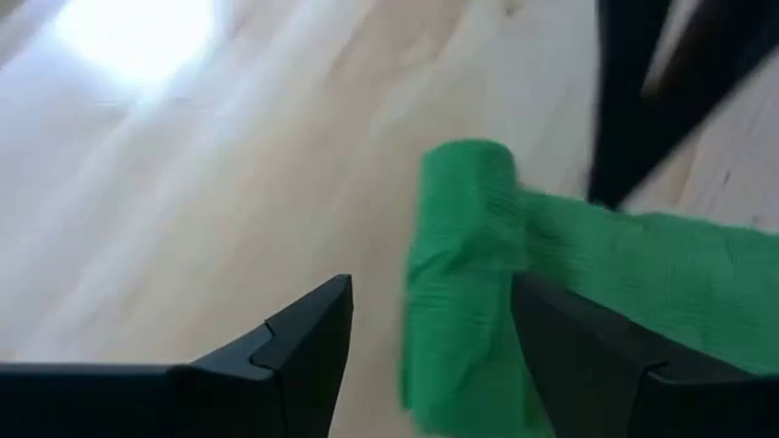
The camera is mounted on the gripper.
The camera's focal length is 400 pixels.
[request] teleop check: sideways distance from claw to the green cloth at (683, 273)? In cm, please.
[reply] right: 11.3
[request] if the hand moves 8 centimeters straight ahead, does it still fall short of the green cloth
[reply] nope
